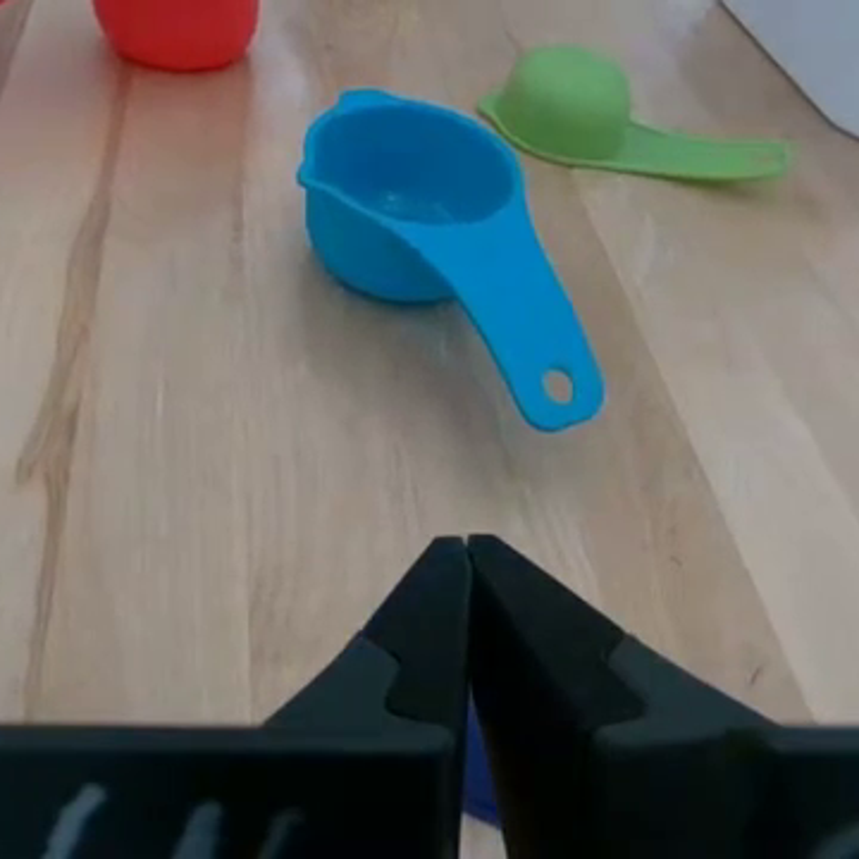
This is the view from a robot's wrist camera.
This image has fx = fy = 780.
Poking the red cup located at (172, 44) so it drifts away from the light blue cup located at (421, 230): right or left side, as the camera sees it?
right

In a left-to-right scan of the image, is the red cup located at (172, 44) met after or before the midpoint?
before

